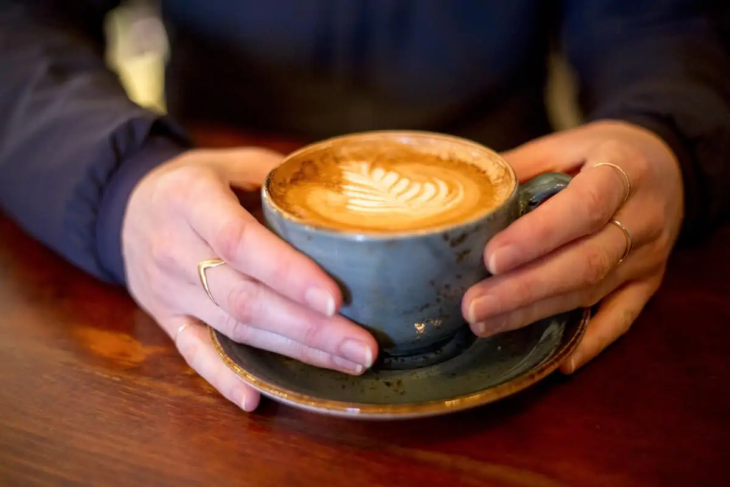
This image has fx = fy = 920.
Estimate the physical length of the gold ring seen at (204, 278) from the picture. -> 0.7 inches
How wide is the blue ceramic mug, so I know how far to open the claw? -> 3.7 inches
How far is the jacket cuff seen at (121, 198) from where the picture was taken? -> 17.4 inches
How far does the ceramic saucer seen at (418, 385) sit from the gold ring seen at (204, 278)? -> 3.8 inches
